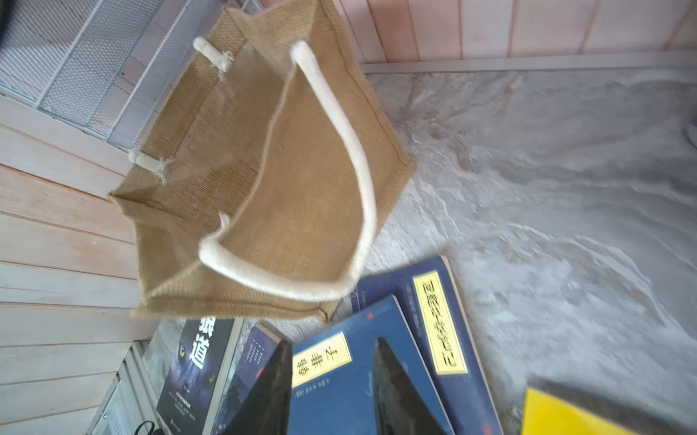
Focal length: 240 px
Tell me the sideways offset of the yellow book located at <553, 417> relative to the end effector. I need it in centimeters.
right: 18.0 cm

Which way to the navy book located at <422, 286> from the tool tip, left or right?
right

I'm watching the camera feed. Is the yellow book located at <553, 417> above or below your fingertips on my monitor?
below

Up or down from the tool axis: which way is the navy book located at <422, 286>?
down

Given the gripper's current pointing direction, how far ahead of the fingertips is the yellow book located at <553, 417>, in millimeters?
50 mm

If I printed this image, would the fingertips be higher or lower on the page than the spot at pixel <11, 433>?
higher

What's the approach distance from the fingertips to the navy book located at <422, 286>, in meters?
0.156 m

